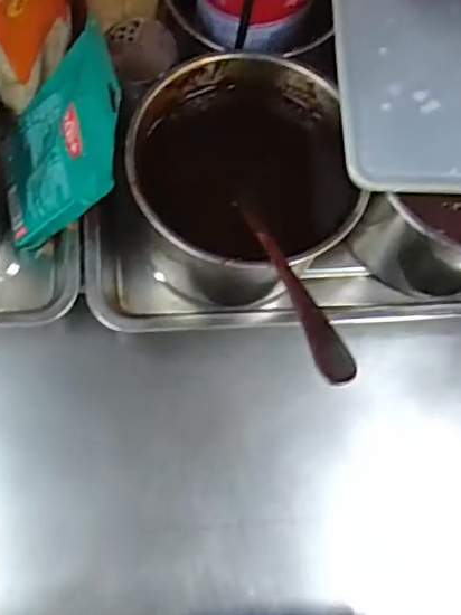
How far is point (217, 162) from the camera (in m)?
0.47
